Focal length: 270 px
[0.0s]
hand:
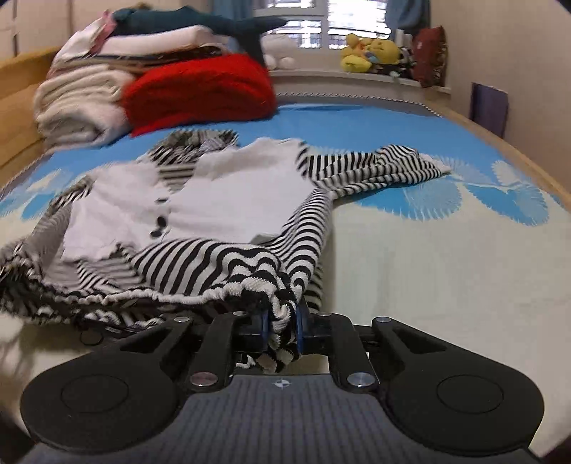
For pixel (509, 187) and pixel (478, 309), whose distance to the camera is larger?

pixel (509, 187)

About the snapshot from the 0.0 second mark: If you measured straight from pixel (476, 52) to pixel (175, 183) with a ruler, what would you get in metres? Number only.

1.56

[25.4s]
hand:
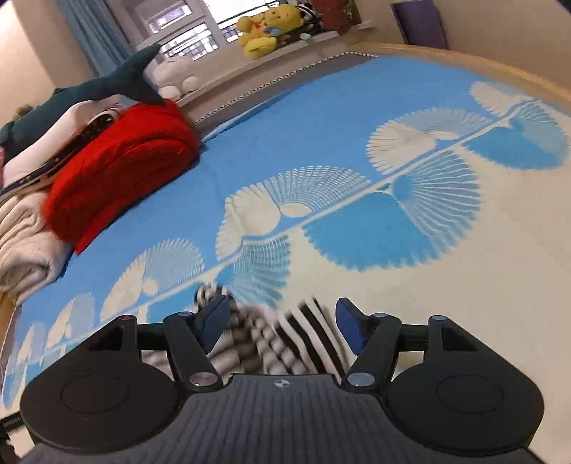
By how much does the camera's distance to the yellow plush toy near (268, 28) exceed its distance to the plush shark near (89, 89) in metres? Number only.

0.36

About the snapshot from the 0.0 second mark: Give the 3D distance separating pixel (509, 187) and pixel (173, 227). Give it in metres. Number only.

0.76

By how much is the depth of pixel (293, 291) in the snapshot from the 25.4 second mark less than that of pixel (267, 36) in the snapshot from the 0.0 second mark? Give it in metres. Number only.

0.87

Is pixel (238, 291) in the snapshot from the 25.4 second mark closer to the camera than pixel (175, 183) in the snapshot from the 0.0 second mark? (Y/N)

Y.

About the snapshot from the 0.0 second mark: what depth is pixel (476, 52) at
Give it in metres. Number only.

0.86

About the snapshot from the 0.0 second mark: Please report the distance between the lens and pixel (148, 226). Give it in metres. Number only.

0.37

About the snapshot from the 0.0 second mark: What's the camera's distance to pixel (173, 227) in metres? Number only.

0.37

